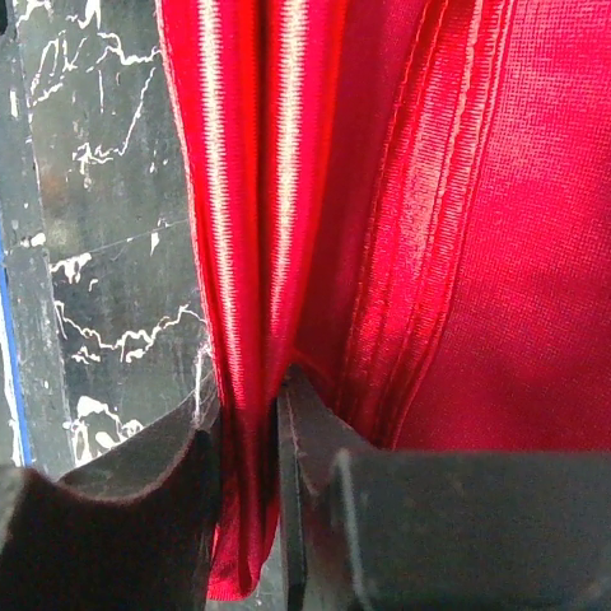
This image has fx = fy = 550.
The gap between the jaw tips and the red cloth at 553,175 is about 87 millimeters.
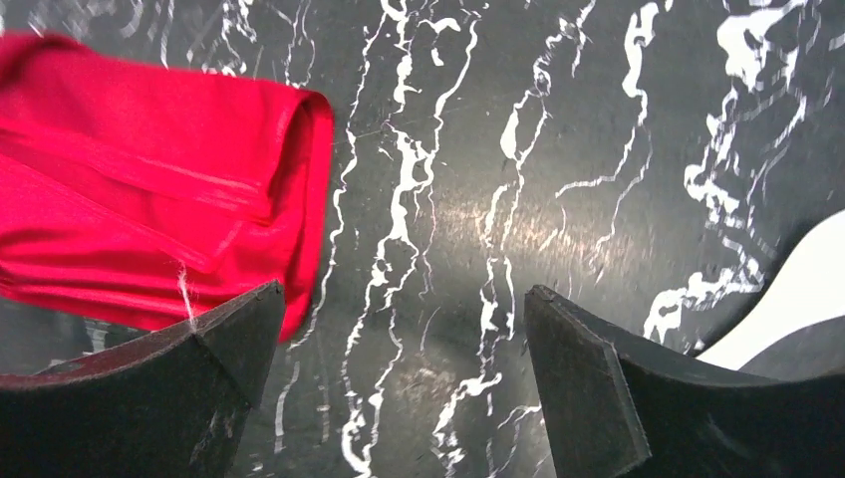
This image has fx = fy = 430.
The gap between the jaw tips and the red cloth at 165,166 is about 197 millimeters.
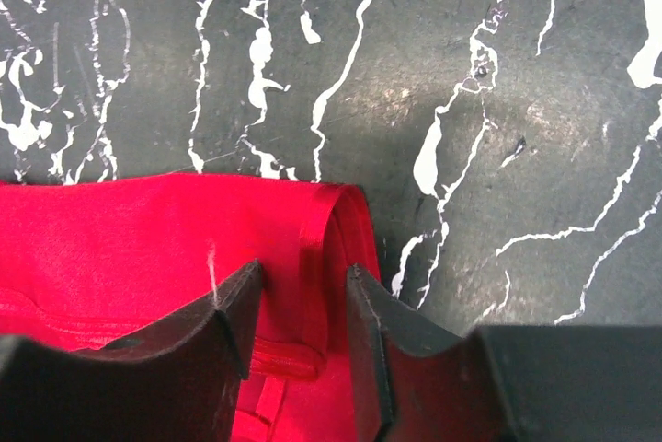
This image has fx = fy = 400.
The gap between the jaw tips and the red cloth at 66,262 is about 104 millimeters.
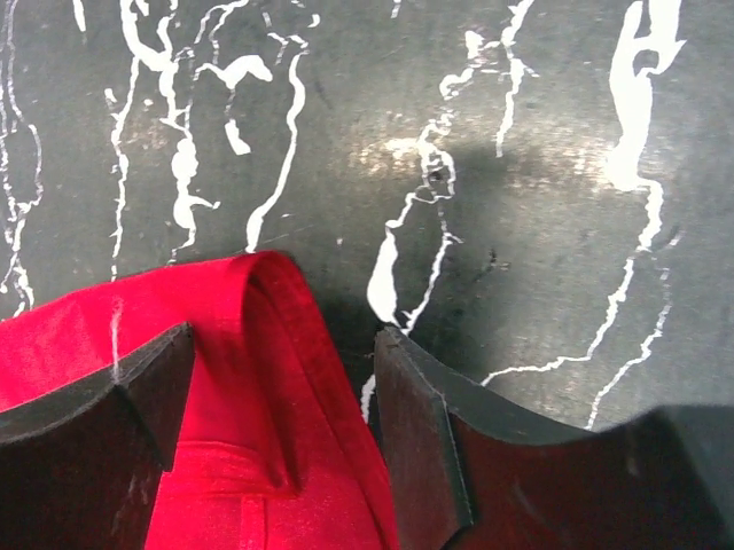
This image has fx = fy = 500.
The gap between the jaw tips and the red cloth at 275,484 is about 49 millimeters.
